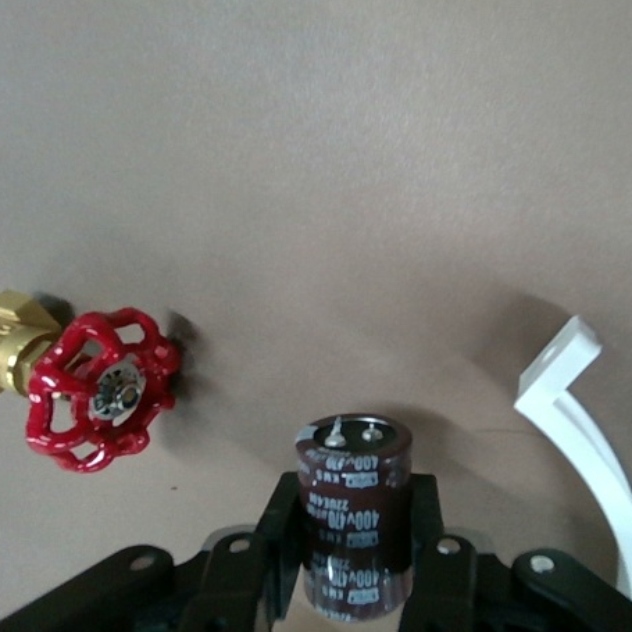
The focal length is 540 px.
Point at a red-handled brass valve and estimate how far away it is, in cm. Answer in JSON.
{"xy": [96, 392], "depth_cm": 15.2}
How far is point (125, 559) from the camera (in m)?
0.109
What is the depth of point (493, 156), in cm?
15.3
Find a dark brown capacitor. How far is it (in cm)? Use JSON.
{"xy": [353, 516], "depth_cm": 13.1}
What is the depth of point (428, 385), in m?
0.169
